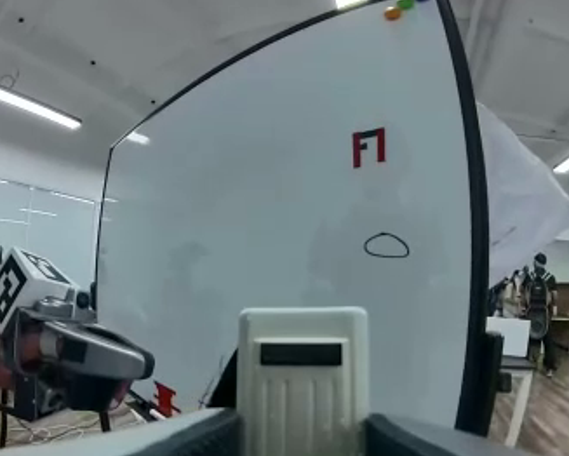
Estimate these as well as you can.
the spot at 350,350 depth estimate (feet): 0.3
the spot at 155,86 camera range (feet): 12.3
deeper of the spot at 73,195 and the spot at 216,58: spot at 73,195
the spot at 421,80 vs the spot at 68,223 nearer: spot at 421,80
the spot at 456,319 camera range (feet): 0.9
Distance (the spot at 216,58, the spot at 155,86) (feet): 3.6
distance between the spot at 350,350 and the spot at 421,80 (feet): 1.4
